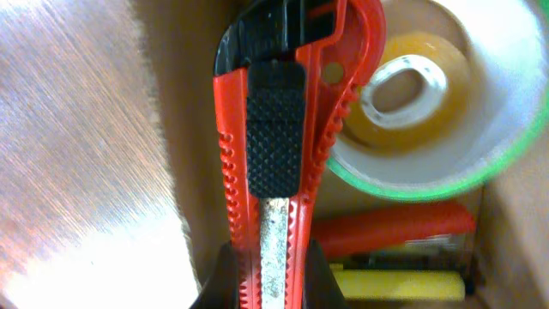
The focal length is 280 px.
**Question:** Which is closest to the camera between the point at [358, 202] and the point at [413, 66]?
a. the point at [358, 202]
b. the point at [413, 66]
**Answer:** b

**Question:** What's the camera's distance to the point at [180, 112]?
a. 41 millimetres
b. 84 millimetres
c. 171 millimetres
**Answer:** c

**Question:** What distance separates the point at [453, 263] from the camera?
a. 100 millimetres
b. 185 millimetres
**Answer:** b

